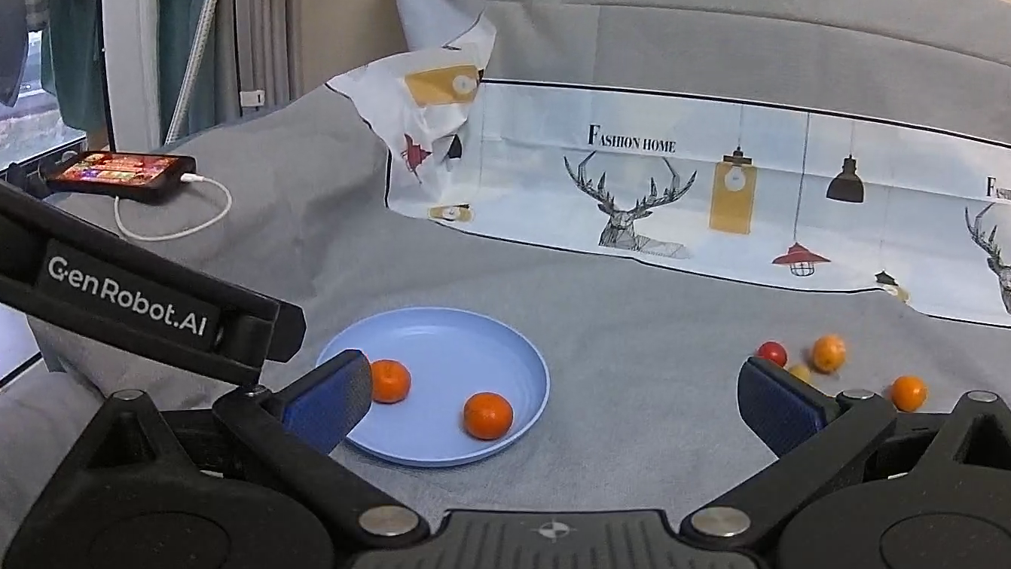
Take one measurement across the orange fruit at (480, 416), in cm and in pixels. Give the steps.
Physical size ≈ 3.8 cm
Edges: (462, 416), (513, 416)
Size in pixels = 513 - 462 = 51 px
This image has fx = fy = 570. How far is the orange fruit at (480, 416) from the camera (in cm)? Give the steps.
Distance from the camera = focal length × physical size / size in pixels = 570 × 3.8 / 51 = 42.5 cm
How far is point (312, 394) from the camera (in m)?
0.103
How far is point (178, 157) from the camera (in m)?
0.447
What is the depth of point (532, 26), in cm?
79.6
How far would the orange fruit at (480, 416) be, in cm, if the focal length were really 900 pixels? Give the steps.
Distance from the camera = focal length × physical size / size in pixels = 900 × 3.8 / 51 = 67.1 cm
